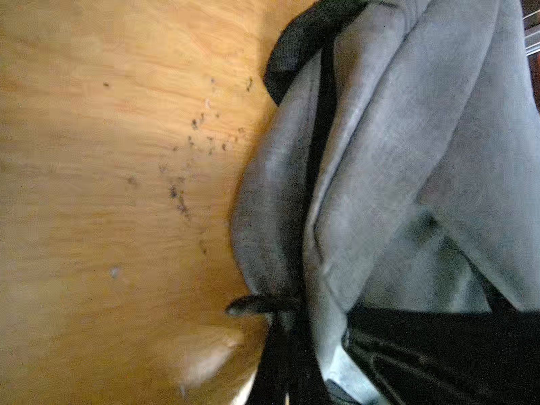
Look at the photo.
**Distance of pixel [140, 27] from camera < 10 centimeters?
Options: Yes | No**
Yes

**Tell me how far into the scene pixel [519, 115] sits, measured from the camera.
Options: 5.5 centimeters | 8.8 centimeters | 14.2 centimeters**
8.8 centimeters

**depth of pixel [332, 227]
Options: 8.2 centimeters | 13.4 centimeters**
8.2 centimeters

**Tell me which of pixel [245, 133] and pixel [151, 183] is more distant from the lens.
Options: pixel [151, 183] | pixel [245, 133]**
pixel [245, 133]

